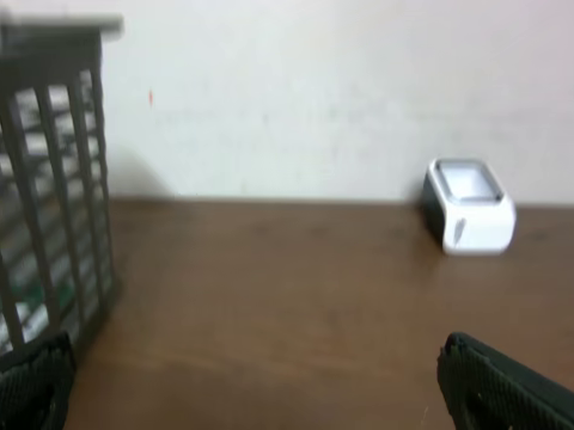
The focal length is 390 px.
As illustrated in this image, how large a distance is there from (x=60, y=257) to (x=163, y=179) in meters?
0.384

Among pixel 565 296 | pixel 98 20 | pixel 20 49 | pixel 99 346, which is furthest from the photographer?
pixel 98 20

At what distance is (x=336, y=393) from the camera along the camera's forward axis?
328mm

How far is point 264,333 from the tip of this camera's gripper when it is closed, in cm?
30.1

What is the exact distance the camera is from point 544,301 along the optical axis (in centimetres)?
44.9

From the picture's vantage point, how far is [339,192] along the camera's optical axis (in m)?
0.656

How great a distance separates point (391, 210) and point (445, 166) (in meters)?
0.106

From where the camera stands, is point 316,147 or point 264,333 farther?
point 316,147

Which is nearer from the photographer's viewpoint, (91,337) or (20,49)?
(20,49)

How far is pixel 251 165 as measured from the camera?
63.2cm

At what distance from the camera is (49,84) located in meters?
0.230

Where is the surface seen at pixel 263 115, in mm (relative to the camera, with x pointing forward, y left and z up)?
(594, 37, 153)

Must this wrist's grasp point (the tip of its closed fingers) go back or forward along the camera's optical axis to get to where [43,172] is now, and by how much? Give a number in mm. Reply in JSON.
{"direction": "forward", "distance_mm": 143}

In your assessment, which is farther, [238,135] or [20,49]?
[238,135]

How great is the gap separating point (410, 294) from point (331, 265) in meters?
0.097

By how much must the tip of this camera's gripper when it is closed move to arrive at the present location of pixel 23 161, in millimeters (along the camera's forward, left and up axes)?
(122, 148, 65)

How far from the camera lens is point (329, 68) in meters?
0.566

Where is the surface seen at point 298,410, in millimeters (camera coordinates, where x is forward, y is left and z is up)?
(313, -9, -157)

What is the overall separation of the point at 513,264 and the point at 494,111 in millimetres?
235

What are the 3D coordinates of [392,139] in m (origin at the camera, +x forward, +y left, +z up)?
(0.615, -0.162, 0.117)

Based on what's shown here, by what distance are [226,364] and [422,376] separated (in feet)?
0.567

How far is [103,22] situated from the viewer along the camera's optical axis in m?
0.530

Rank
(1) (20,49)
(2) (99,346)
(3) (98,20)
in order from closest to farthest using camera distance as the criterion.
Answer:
(1) (20,49) < (2) (99,346) < (3) (98,20)

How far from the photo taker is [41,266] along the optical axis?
0.246 m

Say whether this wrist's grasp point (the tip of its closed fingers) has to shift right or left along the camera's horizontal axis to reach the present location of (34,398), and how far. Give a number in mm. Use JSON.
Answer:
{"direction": "left", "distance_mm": 44}

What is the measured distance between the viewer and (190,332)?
38.0 centimetres

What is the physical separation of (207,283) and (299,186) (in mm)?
264
